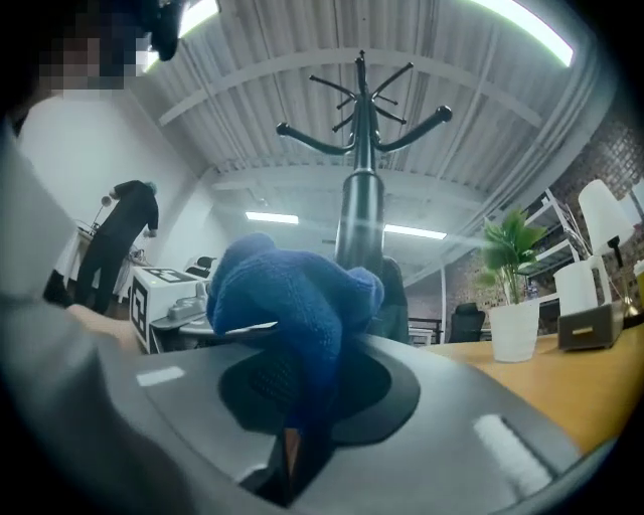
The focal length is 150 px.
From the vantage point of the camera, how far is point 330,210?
337.6 cm

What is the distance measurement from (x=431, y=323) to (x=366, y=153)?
451.7cm

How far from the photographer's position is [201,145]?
1964 mm

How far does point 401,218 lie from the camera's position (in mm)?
3114

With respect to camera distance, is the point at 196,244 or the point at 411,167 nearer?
the point at 411,167

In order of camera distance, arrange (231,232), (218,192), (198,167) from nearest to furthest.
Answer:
(198,167), (218,192), (231,232)

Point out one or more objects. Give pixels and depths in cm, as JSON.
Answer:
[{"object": "cloth", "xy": [293, 297], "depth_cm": 6.5}]

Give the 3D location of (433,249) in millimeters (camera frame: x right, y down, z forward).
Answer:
(2871, -155, 3564)

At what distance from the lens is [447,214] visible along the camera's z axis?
8.495 feet

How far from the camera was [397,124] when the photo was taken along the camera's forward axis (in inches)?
56.76

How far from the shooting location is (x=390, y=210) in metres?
2.97

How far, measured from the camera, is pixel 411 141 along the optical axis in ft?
0.50

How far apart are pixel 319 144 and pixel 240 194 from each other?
12.720 feet

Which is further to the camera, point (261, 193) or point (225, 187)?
point (261, 193)

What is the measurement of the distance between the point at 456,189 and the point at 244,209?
470.3cm

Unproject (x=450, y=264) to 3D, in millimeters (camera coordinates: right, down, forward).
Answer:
(3199, 212, 3259)

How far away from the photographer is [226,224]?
134.77 inches

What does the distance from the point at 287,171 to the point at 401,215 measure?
2.46m
